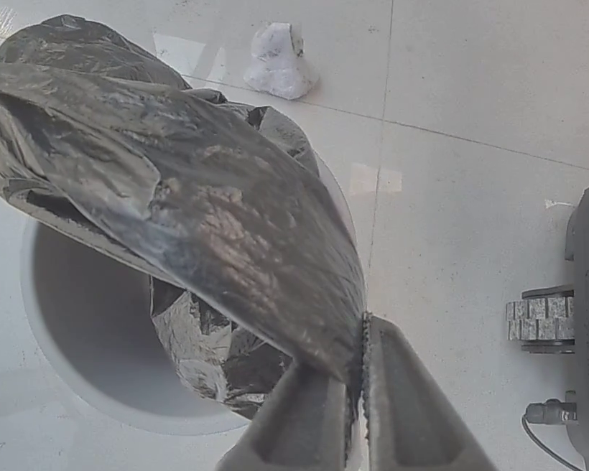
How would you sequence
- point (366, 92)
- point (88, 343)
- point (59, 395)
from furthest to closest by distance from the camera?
point (366, 92), point (59, 395), point (88, 343)

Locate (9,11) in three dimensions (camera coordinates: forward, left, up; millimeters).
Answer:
(551, 578, 387)

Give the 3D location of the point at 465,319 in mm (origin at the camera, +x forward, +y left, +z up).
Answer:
(506, -235, -129)

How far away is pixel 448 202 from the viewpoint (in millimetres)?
546

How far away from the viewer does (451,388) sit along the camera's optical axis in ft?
1.585

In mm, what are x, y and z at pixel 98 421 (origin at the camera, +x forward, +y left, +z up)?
(438, 242, -240)

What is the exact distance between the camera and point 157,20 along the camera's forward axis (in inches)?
22.64

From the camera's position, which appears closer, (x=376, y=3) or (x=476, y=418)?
(x=476, y=418)

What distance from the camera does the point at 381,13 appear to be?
2.035 feet

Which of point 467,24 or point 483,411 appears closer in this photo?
point 483,411

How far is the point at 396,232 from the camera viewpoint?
52.9cm

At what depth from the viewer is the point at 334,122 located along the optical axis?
56.1 cm

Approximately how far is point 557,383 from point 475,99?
500 mm

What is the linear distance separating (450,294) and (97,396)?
44.5 centimetres

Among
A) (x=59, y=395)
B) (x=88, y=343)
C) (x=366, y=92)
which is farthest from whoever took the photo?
(x=366, y=92)

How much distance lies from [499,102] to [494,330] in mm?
408

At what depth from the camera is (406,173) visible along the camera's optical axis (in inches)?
21.70

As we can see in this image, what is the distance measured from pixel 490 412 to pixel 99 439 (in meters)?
0.502

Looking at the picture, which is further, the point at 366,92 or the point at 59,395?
the point at 366,92

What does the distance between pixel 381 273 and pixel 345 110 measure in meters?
0.261

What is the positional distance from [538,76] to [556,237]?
1.161 ft

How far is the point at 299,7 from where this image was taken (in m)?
0.606

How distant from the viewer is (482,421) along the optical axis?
0.474 m
